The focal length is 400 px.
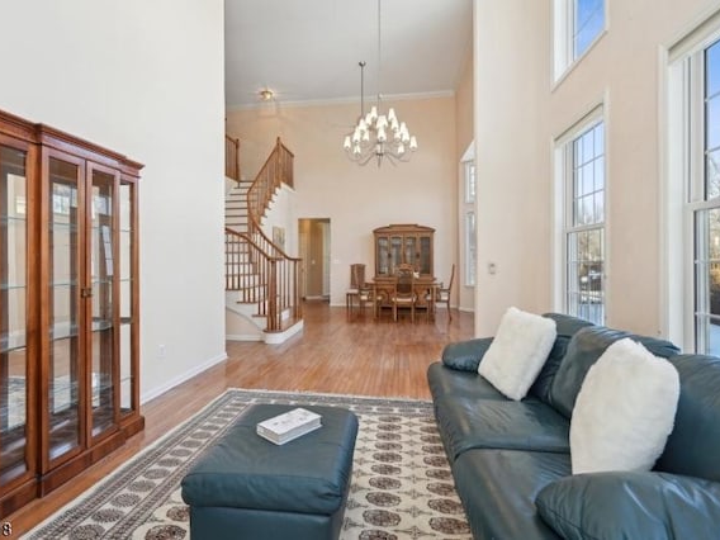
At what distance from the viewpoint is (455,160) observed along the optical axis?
9569 mm

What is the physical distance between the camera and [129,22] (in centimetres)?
310

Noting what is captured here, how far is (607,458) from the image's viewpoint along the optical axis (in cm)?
132

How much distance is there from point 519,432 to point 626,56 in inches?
101

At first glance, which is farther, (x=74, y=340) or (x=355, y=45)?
(x=355, y=45)

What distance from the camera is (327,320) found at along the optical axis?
781cm

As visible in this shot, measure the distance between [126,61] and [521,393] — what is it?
3.64m

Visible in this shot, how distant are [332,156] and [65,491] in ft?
29.4

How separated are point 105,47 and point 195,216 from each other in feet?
5.33

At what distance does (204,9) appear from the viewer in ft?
13.9

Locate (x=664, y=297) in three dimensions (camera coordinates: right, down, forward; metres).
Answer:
(1.73, 0.16, 2.34)

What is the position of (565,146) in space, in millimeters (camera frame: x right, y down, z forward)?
(1938, -1165, 3845)

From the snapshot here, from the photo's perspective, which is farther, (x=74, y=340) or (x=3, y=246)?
(x=74, y=340)

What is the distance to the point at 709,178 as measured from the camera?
2.17 meters

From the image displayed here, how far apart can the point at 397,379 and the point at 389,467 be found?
1673 mm

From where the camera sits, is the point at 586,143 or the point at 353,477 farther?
the point at 586,143

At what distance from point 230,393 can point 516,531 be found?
287cm

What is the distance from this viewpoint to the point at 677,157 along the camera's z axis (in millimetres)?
2296

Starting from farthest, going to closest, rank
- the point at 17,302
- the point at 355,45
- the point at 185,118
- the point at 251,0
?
the point at 355,45, the point at 251,0, the point at 185,118, the point at 17,302

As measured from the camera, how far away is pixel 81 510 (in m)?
1.85

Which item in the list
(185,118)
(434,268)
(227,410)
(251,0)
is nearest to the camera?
(227,410)

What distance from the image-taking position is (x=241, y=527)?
1435mm

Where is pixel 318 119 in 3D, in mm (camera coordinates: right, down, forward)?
(-1039, -3768, 10052)
